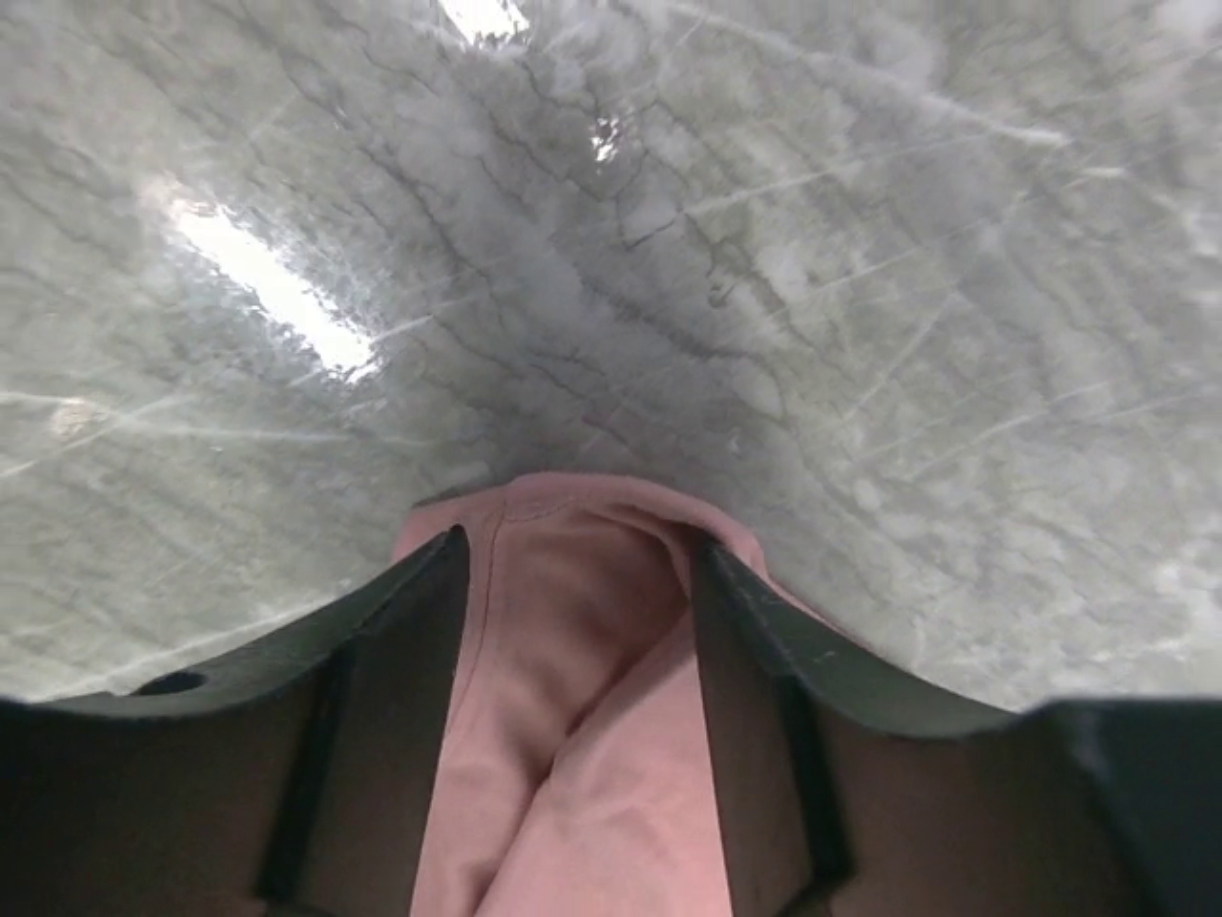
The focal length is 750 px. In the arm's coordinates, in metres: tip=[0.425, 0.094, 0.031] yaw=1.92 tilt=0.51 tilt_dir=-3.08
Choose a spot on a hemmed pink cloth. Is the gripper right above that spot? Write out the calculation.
Hemmed pink cloth: pixel (575, 810)
Going straight down, the gripper lands at: (570, 516)
Error right in the image: about 0.001 m
Error up in the image: about -0.089 m
Image right, in the arm's axes = (cos(yaw), sin(yaw)) = (cos(1.92), sin(1.92)) = (-0.342, 0.940)
Image up, in the arm's axes = (-sin(yaw), cos(yaw)) = (-0.940, -0.342)
Move = error right * image right + error up * image up = 0.001 * (-0.342, 0.940) + (-0.089) * (-0.940, -0.342) = (0.083, 0.031) m
New position = tip + move = (0.425, 0.094) + (0.083, 0.031) = (0.508, 0.125) m
Length of the move = sqrt(0.083^2 + 0.031^2) = 0.089 m
Lined up (within 0.02 m)? 0.089 >= 0.02, so no
